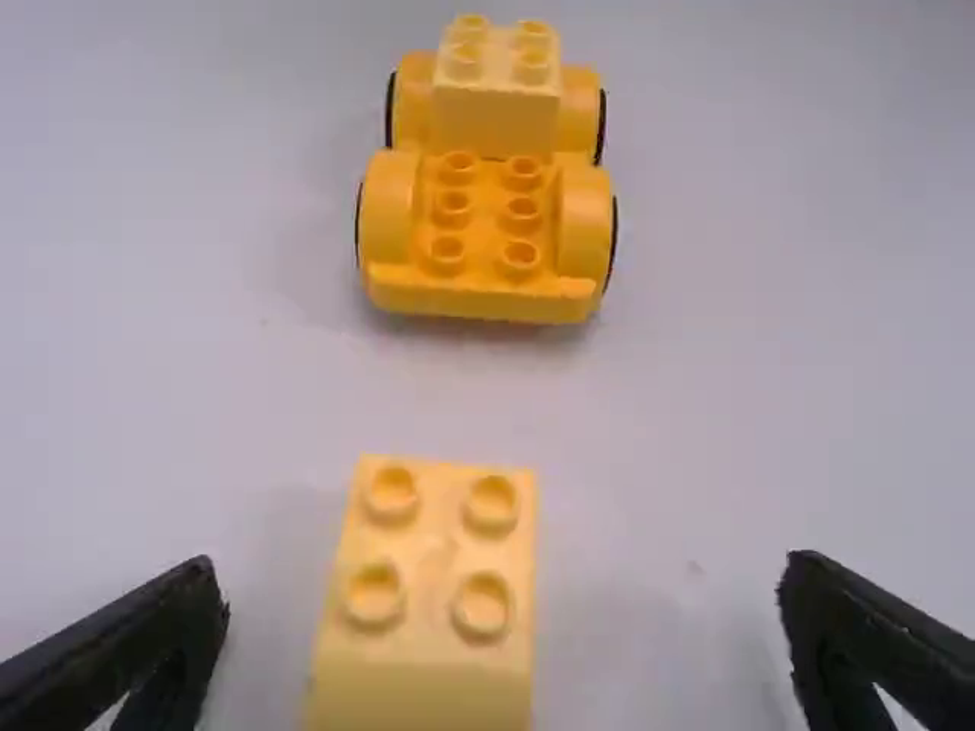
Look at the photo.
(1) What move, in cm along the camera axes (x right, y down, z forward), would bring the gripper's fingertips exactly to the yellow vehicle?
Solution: (-0.4, -7.3, 4.5)
